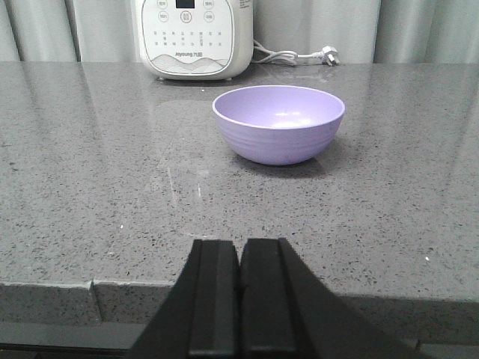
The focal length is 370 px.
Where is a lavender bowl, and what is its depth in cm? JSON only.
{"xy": [281, 116], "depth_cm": 43.8}
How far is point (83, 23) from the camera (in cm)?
79.4
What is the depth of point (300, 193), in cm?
33.8
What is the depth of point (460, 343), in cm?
24.8
